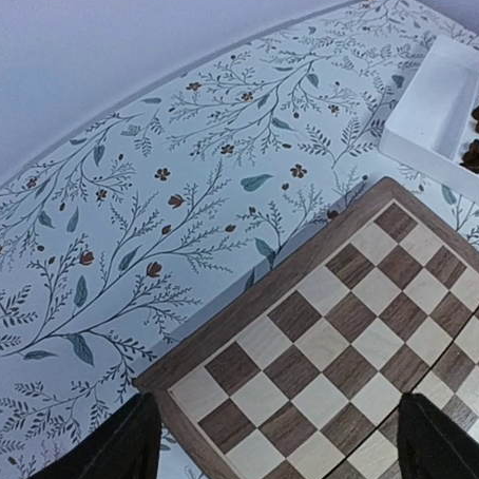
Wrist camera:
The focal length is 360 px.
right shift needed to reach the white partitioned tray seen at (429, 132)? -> Yep.
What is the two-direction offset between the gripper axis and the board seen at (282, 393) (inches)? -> Right by 0.1 inches, down by 4.6 inches.
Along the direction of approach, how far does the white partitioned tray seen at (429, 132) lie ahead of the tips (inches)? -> 13.5 inches.
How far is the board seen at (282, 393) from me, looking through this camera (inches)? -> 9.4 inches.
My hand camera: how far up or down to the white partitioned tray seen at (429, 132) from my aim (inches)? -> Up by 1.0 inches.
